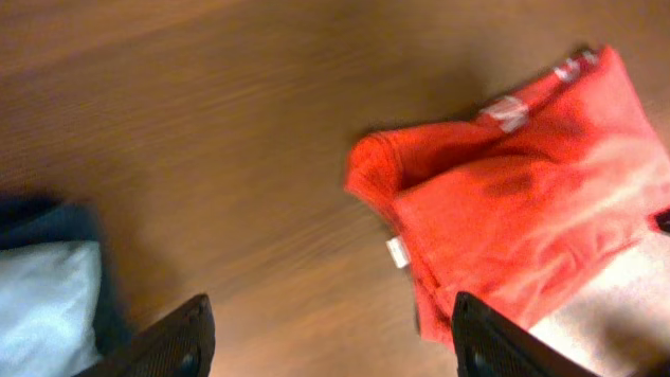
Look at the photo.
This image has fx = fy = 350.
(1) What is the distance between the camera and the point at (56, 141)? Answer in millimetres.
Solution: 324 mm
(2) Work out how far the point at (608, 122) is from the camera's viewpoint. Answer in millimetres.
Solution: 376 mm
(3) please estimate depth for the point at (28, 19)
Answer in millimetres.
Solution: 316 mm
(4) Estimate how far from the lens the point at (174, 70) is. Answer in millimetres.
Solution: 336 mm
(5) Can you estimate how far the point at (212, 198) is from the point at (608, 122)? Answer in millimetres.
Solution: 436 mm
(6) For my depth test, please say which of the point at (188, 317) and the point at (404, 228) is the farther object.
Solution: The point at (404, 228)
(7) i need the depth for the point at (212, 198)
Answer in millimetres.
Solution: 348 mm
